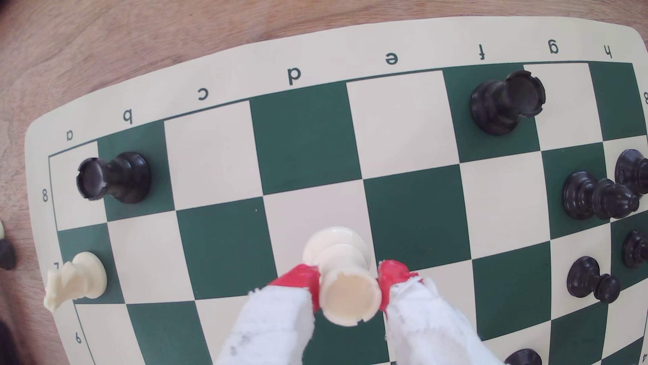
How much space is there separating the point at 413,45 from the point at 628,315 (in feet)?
0.568

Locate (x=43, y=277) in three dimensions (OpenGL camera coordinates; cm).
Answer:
(-15.8, -4.6, -15.8)

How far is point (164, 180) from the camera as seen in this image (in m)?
0.155

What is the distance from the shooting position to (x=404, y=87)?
0.498 feet

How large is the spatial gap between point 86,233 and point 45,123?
63 millimetres

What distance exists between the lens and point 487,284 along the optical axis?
0.154m

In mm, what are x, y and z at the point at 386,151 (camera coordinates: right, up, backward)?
(17, 15, -153)

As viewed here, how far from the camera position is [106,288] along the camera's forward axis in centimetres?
15.8

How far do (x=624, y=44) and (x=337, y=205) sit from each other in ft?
0.546

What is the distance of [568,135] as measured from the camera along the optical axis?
15.1 cm

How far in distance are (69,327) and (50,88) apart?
0.125m

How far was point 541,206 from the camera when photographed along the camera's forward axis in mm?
153

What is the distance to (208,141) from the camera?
0.506 ft

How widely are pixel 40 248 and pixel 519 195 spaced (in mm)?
230

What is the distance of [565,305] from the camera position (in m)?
0.154

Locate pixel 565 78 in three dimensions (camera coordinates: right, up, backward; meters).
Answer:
(0.098, 0.049, -0.150)

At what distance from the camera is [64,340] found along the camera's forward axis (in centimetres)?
16.0

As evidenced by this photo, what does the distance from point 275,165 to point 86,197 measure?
7.5 cm
